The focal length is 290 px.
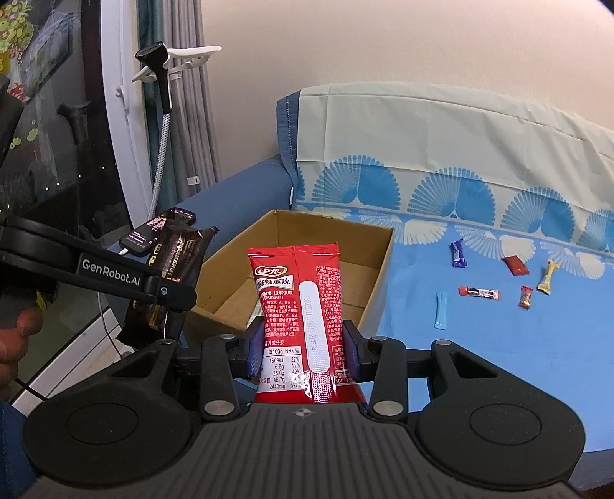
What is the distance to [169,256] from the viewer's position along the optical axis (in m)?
0.204

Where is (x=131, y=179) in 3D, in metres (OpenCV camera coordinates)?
(-0.755, -0.335, 1.054)

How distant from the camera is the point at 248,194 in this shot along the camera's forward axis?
2.298 feet

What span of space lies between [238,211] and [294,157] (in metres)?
0.325

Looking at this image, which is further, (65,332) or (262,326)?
(65,332)

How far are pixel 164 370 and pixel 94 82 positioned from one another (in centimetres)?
134.1

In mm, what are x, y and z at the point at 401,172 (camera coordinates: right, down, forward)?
(273, -241, 761)

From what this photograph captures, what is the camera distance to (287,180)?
84.8cm

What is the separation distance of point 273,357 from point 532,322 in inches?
22.74

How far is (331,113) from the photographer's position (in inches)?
30.56

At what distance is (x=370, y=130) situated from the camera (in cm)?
75.4

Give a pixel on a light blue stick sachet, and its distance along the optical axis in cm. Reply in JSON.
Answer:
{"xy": [440, 310], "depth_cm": 50.8}

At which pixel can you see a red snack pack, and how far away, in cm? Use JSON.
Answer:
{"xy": [299, 307], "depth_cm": 13.8}

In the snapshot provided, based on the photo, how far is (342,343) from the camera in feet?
0.414

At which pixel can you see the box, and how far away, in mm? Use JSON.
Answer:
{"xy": [384, 265], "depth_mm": 442}

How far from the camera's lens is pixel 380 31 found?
699 mm

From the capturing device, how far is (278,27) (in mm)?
804

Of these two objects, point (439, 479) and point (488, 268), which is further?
point (488, 268)

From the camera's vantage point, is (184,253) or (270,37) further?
(270,37)

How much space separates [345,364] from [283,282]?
0.053 meters
